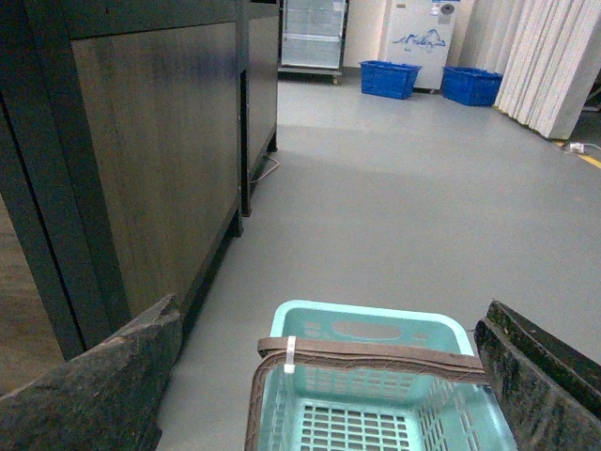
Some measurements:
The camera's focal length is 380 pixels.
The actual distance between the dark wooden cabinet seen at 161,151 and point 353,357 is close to 39.2 cm.
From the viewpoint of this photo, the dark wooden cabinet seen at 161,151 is 55.0 cm away.
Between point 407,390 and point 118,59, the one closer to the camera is point 118,59.
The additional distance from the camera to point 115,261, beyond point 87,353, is 34.1 cm.
